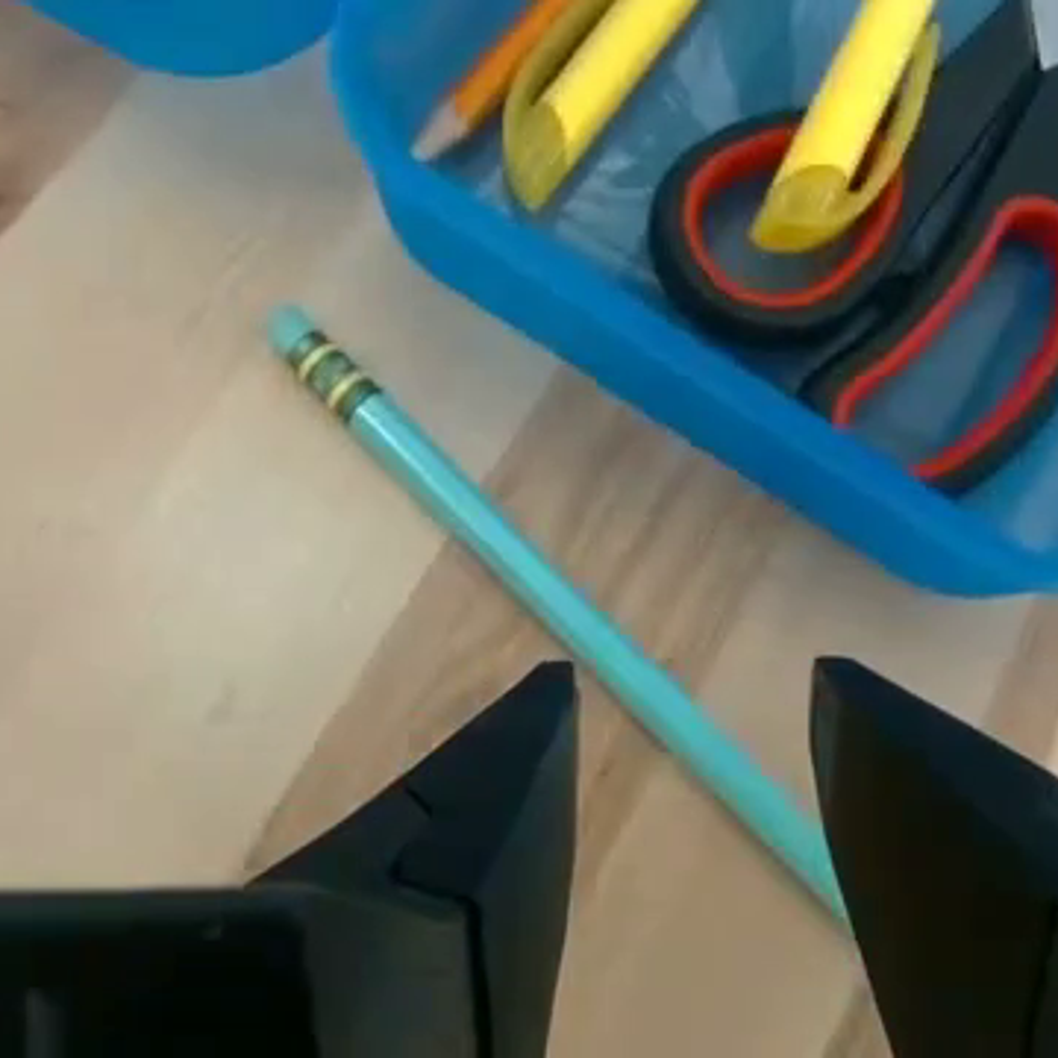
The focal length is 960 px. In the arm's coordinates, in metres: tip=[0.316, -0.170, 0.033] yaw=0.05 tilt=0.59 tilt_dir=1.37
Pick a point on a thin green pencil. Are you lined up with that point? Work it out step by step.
Thin green pencil: at (536, 601)
Spot straight below the gripper: (624, 720)
Offset right in the image ~ -0.014 m
Offset up in the image ~ 0.019 m
Image right, in the arm's axes = (cos(yaw), sin(yaw)) = (cos(0.05), sin(0.05)) = (0.999, 0.050)
Image up, in the arm's axes = (-sin(yaw), cos(yaw)) = (-0.050, 0.999)
Move = offset right * image right + offset up * image up = -0.014 * (0.999, 0.050) + 0.019 * (-0.050, 0.999) = (-0.015, 0.018) m
New position = tip + move = (0.316, -0.170) + (-0.015, 0.018) = (0.301, -0.152) m
Length of the move = sqrt((-0.015)**2 + 0.018**2) = 0.023 m
Lined up (within 0.02 m)? 0.023 >= 0.02, so no
